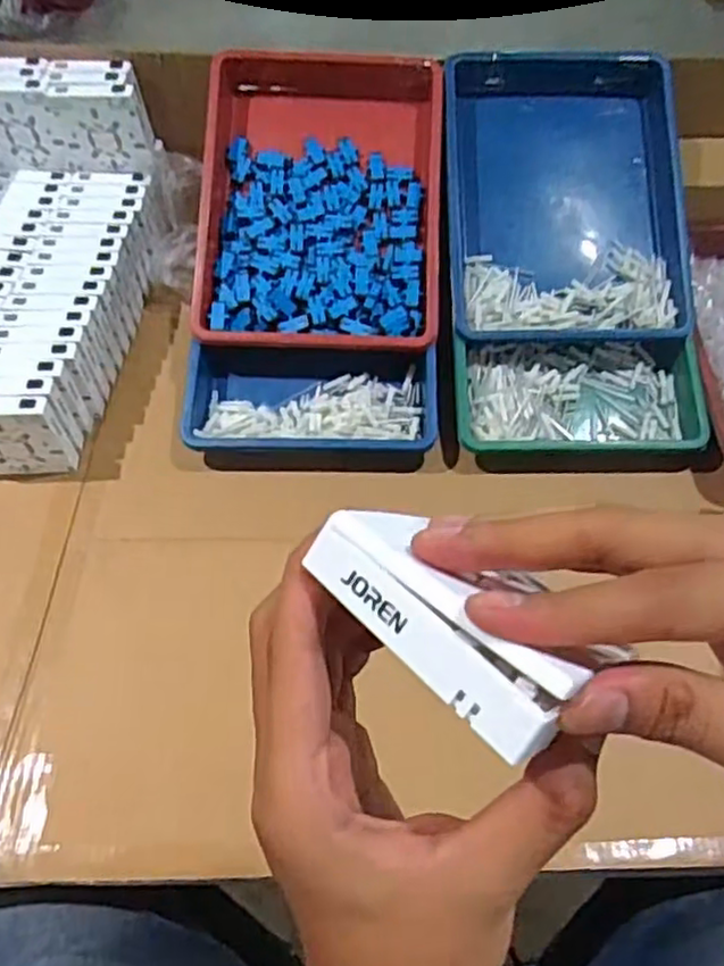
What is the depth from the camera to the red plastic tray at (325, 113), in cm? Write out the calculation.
Edges: (316, 54), (316, 349)
Physical span across the view ≈ 30.2 cm
Span in the image = 349 − 54 = 295 px
Focal length ≈ 730 px
Distance from the camera = focal length × physical span / span in the image = 730 × 30.2 / 295 = 74.7 cm
